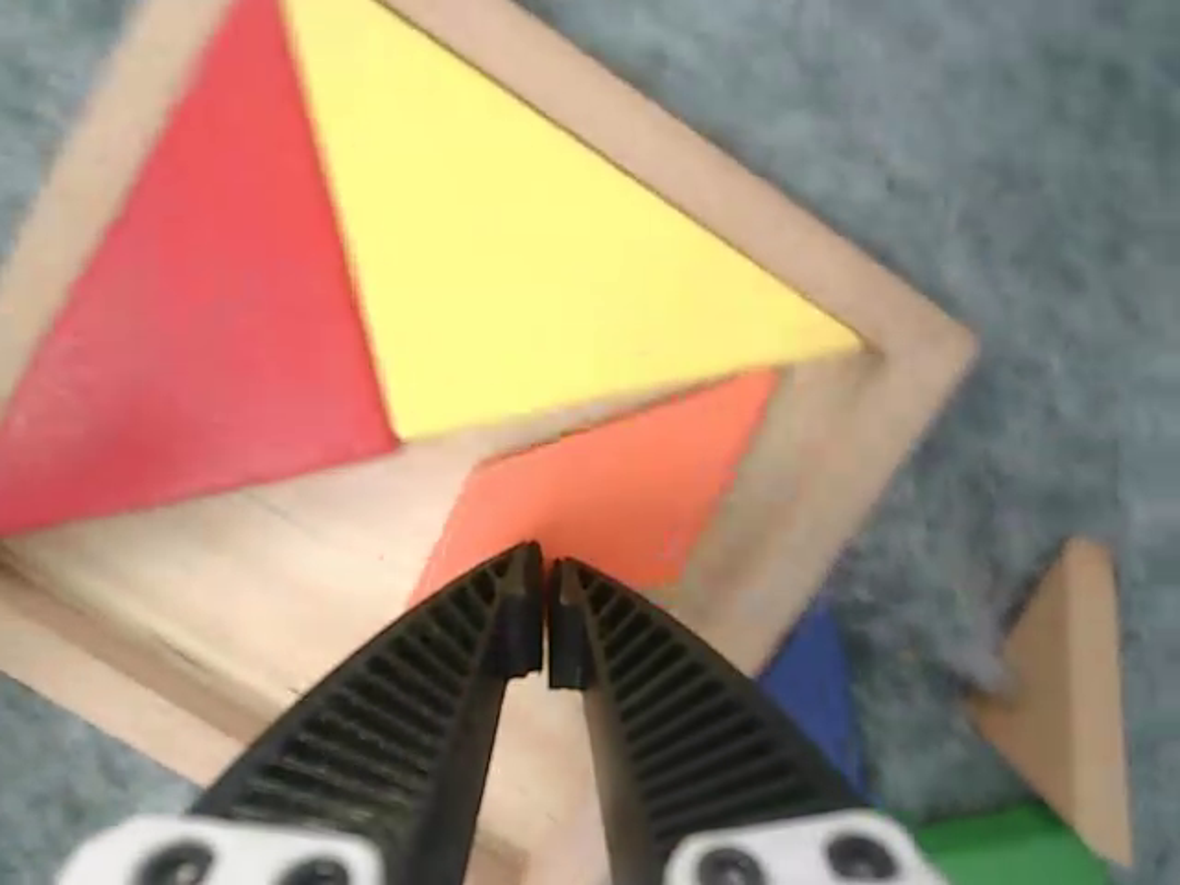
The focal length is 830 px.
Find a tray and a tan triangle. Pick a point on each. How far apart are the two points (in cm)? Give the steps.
Tray: pixel (922, 349), depth ≈ 12.1 cm
Tan triangle: pixel (1070, 708), depth ≈ 11.9 cm
Offset in the image plane ≈ 5.5 cm
Depth offset = 12.1 - 11.9 = 0.2 cm
Distance = √(offset in the image plane² + depth offset²) = √(5.5² + 0.2²) = 5.5 cm
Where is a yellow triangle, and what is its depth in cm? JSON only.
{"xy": [537, 259], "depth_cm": 12.1}
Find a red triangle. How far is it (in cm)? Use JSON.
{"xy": [187, 353], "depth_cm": 12.3}
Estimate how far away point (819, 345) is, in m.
0.12
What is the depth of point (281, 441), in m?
0.12
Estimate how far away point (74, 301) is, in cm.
12.1
